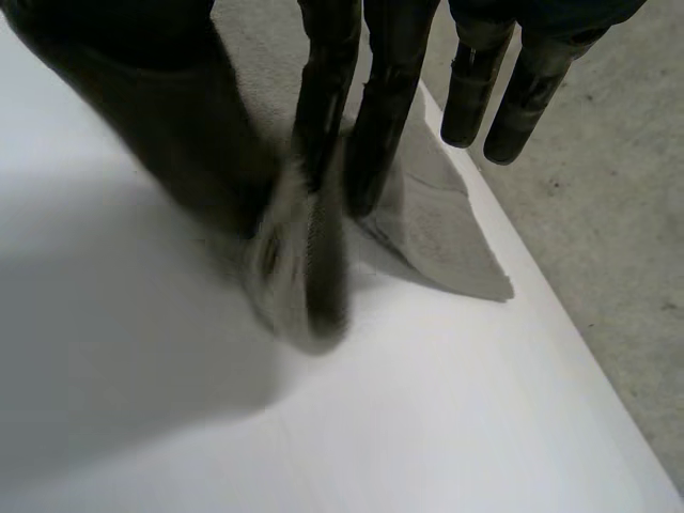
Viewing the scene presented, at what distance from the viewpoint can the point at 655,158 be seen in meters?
0.513

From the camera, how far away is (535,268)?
57.8 centimetres

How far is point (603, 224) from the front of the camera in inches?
21.56

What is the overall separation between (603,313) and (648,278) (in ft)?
0.224

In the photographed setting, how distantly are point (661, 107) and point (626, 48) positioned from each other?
8.7 cm

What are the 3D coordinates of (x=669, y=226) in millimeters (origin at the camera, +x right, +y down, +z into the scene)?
(404, -33, 508)

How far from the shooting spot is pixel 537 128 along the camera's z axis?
1.930ft

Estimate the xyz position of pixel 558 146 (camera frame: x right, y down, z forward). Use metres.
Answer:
(0.302, -0.146, 0.574)

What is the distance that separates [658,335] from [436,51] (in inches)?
20.06

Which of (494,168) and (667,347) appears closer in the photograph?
(667,347)

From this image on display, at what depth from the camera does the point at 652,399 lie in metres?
0.525

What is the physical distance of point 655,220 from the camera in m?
0.515

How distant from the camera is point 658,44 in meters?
0.507

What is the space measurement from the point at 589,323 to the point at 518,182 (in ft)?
0.708

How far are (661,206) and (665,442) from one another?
0.293 meters

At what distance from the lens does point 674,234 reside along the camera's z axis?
19.88 inches

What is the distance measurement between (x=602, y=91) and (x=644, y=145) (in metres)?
0.089

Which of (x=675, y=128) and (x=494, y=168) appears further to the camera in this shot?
(x=494, y=168)

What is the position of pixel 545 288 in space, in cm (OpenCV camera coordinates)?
(27.6, 4.7, 55.7)

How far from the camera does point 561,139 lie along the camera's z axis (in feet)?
1.875

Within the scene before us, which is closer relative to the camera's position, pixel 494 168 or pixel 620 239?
pixel 620 239
